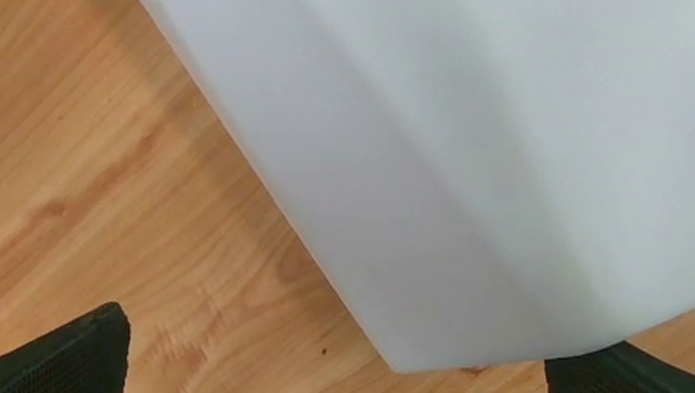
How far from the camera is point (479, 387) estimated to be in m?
0.269

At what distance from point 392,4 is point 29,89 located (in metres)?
0.259

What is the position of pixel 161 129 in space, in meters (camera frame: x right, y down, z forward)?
(-0.081, -0.029, 0.302)

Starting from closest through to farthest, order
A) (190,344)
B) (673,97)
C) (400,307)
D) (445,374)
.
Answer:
1. (673,97)
2. (400,307)
3. (445,374)
4. (190,344)

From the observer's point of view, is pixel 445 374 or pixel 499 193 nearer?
pixel 499 193

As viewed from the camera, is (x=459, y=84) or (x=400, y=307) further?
(x=400, y=307)

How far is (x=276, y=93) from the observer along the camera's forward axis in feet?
0.421

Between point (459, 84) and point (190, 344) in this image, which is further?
point (190, 344)

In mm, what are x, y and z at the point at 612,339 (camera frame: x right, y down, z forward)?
(45, 24, 117)

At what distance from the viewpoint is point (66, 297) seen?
1.026ft

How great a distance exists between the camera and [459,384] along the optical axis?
0.888ft

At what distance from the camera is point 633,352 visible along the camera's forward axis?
0.376 feet

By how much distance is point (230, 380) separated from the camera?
0.294m

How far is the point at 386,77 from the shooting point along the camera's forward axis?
0.114 metres

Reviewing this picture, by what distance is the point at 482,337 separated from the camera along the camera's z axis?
0.425 ft

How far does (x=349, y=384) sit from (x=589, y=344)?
17.5cm

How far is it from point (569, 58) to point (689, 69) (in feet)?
0.057

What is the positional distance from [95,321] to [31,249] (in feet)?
0.692

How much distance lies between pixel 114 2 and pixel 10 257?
12.7 cm

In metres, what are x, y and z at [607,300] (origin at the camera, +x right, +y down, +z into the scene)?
(0.043, 0.017, 0.114)

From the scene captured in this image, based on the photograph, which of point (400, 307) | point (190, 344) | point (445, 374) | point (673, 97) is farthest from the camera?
point (190, 344)

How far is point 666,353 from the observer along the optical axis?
25.3 centimetres

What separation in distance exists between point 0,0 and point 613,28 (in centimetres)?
30.3
